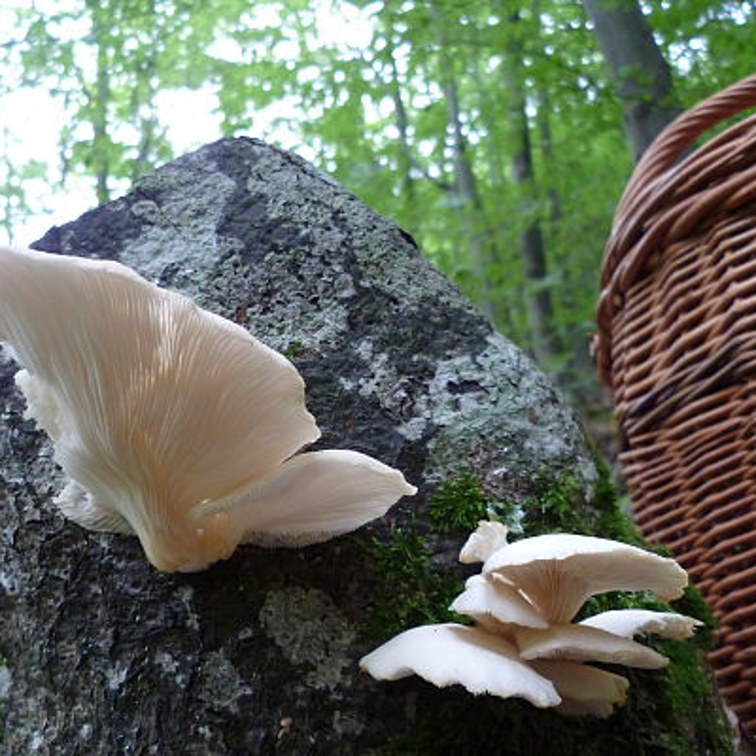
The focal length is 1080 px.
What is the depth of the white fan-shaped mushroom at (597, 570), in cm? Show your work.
Edge pixels: (482, 568), (687, 585)
Real size ≈ 5.5 cm
Size in the image = √((687 − 482)² + (585 − 568)²) = 206 px
Depth = focal length × real size ÷ size in the image = 1080 × 5.5 ÷ 206 = 28.8 cm
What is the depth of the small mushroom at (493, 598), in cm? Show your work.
Edge pixels: (458, 595), (549, 626)
Real size ≈ 2.6 cm
Size in the image = √((549 − 458)² + (626 − 595)²) = 96 px
Depth = focal length × real size ÷ size in the image = 1080 × 2.6 ÷ 96 = 29.2 cm
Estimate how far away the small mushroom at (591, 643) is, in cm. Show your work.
Edge pixels: (515, 644), (663, 656)
Real size ≈ 4.0 cm
Size in the image = √((663 − 515)² + (656 − 644)²) = 148 px
Depth = focal length × real size ÷ size in the image = 1080 × 4.0 ÷ 148 = 29.2 cm
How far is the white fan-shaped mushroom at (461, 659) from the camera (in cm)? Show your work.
Edge pixels: (360, 663), (562, 698)
Real size ≈ 5.4 cm
Size in the image = √((562 − 360)² + (698 − 663)²) = 205 px
Depth = focal length × real size ÷ size in the image = 1080 × 5.4 ÷ 205 = 28.4 cm
